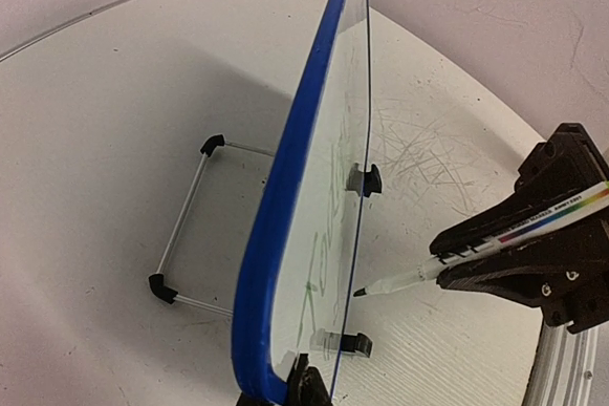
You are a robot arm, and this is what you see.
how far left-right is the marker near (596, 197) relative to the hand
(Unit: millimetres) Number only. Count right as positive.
131
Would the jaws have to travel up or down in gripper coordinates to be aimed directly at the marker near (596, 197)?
up
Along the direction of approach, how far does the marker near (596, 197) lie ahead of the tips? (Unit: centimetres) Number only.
4
